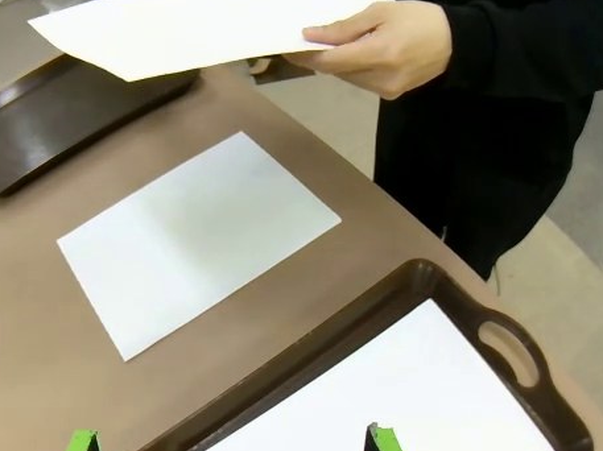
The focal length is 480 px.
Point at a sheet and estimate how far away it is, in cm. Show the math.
Pixel: (158, 257)
Opposite edges: (90, 301), (290, 174)
Size in pixels = sqrt((290 - 90)^2 + (301 - 174)^2) = 237 px
True size: about 29.5 cm
Distance from the camera = focal length * true size / size in pixels = 480 * 29.5 / 237 = 59.7 cm
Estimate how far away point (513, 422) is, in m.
0.399
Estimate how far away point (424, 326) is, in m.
0.462
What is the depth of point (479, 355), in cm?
43.8
